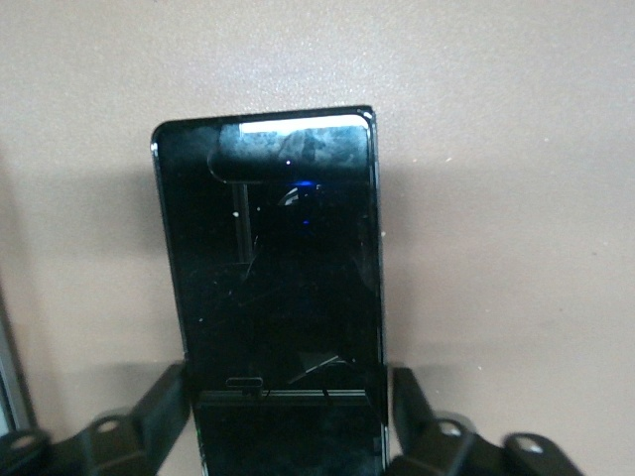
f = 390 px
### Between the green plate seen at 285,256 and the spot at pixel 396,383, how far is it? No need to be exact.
green plate not visible

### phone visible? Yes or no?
yes

